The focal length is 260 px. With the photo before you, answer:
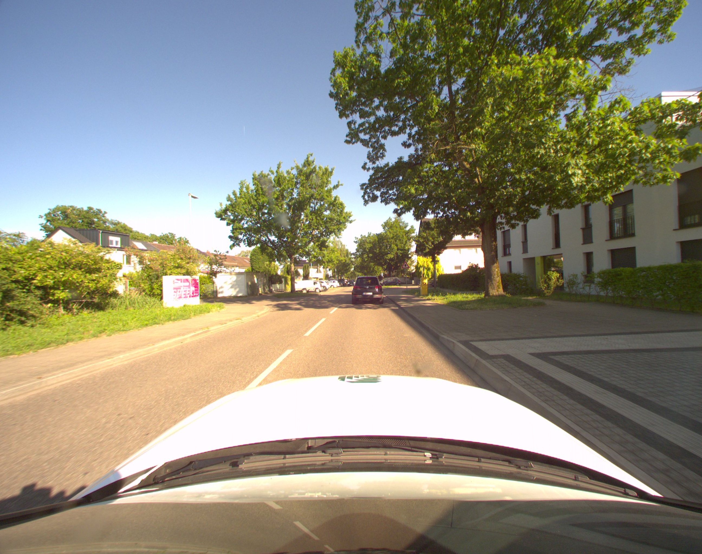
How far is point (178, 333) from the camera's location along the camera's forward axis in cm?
720

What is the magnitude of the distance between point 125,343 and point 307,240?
20503mm

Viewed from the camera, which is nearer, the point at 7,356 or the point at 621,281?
the point at 7,356

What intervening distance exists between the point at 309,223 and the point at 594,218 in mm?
23293

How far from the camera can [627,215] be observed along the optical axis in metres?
13.7

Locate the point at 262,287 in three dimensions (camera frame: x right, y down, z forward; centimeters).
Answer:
(-1064, 140, 2975)

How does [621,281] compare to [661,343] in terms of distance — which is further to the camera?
[621,281]

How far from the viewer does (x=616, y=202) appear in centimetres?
1408

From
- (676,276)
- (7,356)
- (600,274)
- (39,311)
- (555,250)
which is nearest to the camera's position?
(7,356)

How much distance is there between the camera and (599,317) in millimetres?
6861

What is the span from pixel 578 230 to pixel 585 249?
1.30 metres

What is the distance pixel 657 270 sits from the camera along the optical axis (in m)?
8.01

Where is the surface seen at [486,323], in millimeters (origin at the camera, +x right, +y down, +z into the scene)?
(3518, 1286, 7057)

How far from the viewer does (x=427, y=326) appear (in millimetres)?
7467

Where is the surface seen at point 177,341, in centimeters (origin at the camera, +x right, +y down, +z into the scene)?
(-450, 165, 663)

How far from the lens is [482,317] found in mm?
8046

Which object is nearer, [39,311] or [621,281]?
[39,311]

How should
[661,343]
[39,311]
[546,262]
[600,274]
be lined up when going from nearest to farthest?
[661,343], [39,311], [600,274], [546,262]

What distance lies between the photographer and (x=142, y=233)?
5742 cm

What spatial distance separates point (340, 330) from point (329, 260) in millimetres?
41726

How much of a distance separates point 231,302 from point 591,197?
21.7 metres

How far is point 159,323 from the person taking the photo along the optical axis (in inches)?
356

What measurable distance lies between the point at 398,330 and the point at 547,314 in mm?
4629
